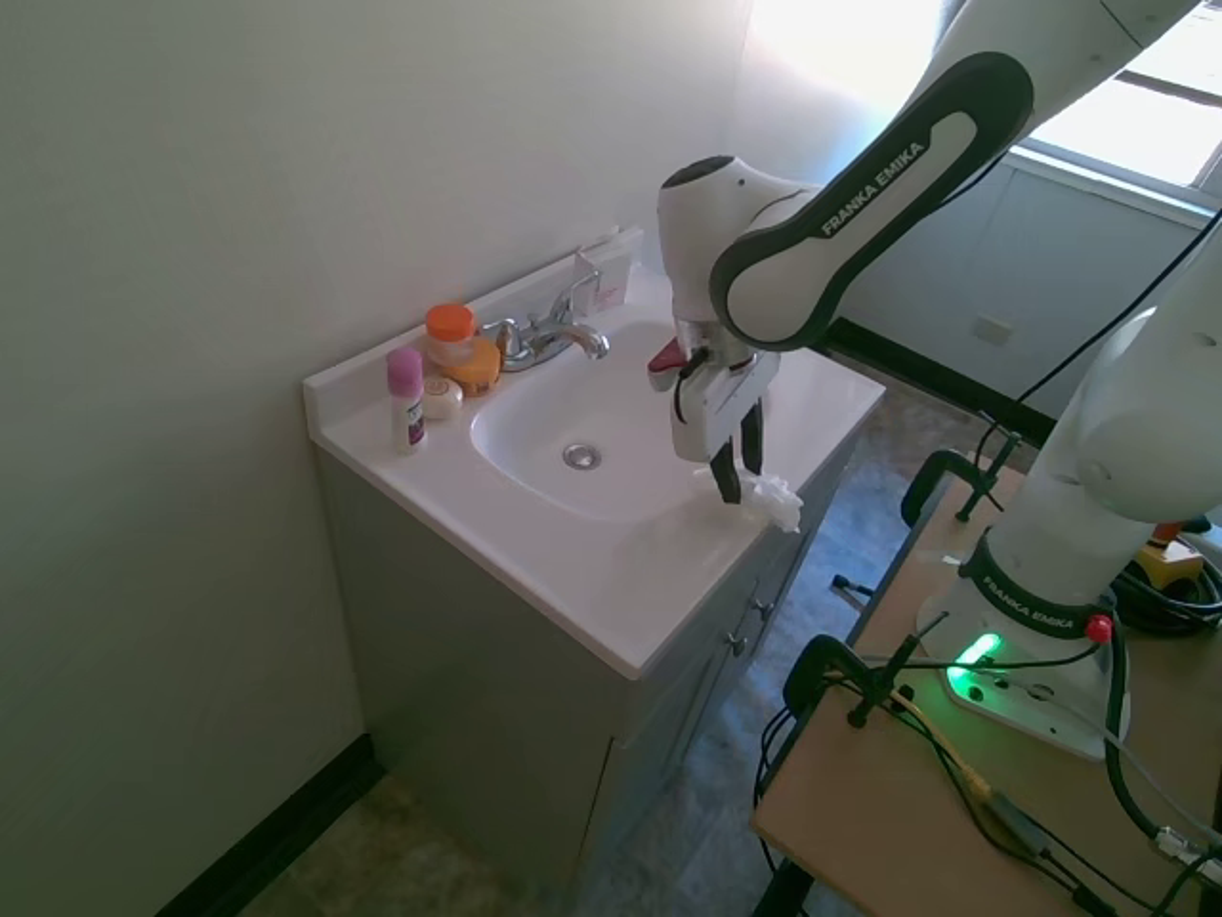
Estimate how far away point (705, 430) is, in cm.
71.3
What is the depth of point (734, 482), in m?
0.803
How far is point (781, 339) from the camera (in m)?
0.590
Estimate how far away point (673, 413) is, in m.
0.717
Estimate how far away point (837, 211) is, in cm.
53.2
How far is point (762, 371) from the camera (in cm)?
80.8
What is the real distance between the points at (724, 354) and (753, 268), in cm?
15.5
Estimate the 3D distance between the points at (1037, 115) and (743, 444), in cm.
44.0
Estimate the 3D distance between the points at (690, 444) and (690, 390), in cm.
5.2
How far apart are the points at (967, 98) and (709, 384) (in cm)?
31.1
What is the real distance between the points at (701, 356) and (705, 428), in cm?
7.0
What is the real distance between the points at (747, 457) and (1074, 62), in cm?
48.2
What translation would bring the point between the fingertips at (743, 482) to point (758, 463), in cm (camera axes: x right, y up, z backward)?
1.9, 2.1, -1.0
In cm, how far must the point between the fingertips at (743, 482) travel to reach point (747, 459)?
3.1
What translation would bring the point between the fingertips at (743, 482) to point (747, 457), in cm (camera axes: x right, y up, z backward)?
0.7, 2.8, -1.4
